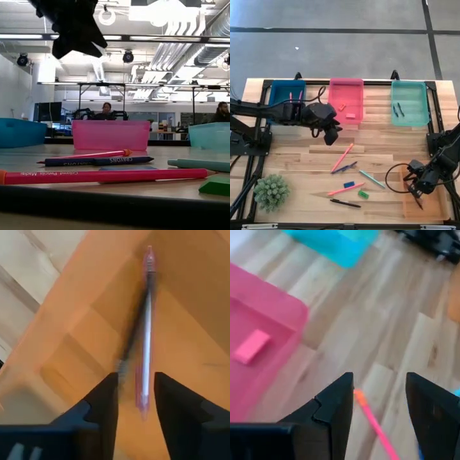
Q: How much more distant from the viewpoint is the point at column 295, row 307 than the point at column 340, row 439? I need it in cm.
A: 21.7 centimetres
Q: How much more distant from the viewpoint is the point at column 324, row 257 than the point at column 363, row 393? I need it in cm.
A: 10.2 centimetres
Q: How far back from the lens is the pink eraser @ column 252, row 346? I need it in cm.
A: 29.5 centimetres
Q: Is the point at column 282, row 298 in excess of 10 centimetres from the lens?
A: Yes
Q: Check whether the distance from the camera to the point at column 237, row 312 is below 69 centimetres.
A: Yes
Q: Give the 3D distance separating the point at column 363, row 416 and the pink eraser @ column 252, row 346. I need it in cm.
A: 18.1 centimetres
